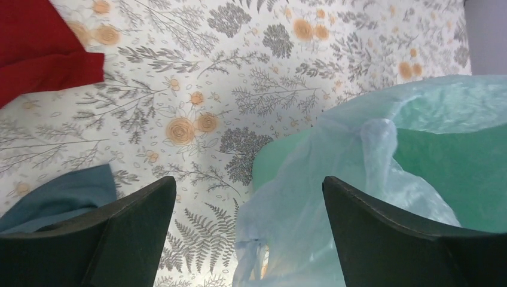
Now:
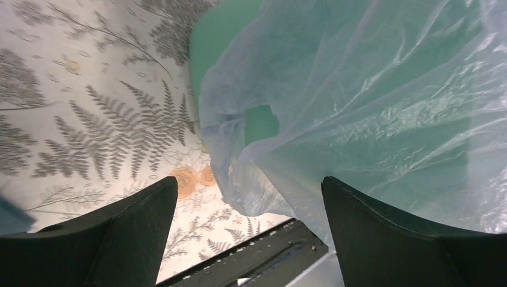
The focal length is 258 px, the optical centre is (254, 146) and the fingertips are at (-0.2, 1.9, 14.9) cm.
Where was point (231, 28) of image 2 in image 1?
[274, 166]
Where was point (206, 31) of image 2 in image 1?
[261, 161]
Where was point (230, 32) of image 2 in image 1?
[274, 169]
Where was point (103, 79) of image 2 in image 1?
[194, 203]
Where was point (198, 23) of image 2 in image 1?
[259, 153]
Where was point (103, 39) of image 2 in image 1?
[196, 177]
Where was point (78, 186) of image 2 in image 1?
[175, 277]
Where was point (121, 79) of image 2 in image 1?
[205, 201]
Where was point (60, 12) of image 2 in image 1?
[173, 167]
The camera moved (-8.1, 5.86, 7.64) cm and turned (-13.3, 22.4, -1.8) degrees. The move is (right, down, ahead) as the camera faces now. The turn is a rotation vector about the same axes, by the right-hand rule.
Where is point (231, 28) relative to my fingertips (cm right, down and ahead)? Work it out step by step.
In image 1: (274, 166)
Lens distortion: small
Corrected for the turn = (274, 166) rotated by (13.3, -22.4, 1.8) degrees = (170, 103)
Parallax in y = 103 - 28 = 75 px
Pixels from centre = 103 - 146 = -43 px
Depth = (focal length × move down - pixels from centre × move ahead) / parallax = (258 × 5.86 - (-43) × 7.64) / 75 = (1511.88 - (-328.52)) / 75 = 1840.4 / 75 = 24.5 cm
Right of the camera = (x - centre x) × depth / focal length = (231 - 254) × 24.5 / 258 = -2.2 cm
Down from the camera = (y - centre y) × depth / focal length = (28 - 146) × 24.5 / 258 = -11.2 cm
From the fingertips = (right, down, depth) - fingertips = (-2.2, -11.2, 24.5) - (-0.2, 1.9, 14.9) = (-2.0, -13.1, 9.6) cm
Would closing now pinch that exact spot? no
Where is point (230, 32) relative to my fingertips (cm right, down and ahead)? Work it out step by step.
In image 1: (274, 169)
Lens distortion: small
Corrected for the turn = (274, 169) rotated by (13.3, -22.4, 1.8) degrees = (170, 107)
Parallax in y = 107 - 32 = 75 px
Pixels from centre = 107 - 146 = -39 px
Depth = (focal length × move down - pixels from centre × move ahead) / parallax = (258 × 5.86 - (-39) × 7.64) / 75 = (1511.88 - (-297.96)) / 75 = 1809.84 / 75 = 24.1 cm
Right of the camera = (x - centre x) × depth / focal length = (230 - 254) × 24.1 / 258 = -2.2 cm
Down from the camera = (y - centre y) × depth / focal length = (32 - 146) × 24.1 / 258 = -10.6 cm
From the fingertips = (right, down, depth) - fingertips = (-2.2, -10.6, 24.1) - (-0.2, 1.9, 14.9) = (-2.0, -12.5, 9.2) cm
Would closing now pinch that exact spot? no
